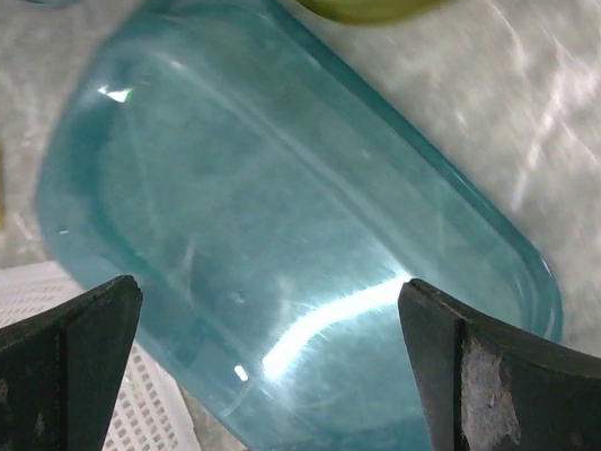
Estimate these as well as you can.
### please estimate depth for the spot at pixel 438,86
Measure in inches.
Approximately 10.5 in.

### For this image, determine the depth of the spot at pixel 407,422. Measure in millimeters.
Around 360 mm.

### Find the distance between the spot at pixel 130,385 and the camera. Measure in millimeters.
That's 401 mm.

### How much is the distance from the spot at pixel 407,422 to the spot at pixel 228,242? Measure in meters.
0.206 m or so.

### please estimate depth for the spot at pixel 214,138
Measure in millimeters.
Roughly 326 mm from the viewpoint.

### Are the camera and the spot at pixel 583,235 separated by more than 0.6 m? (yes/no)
no

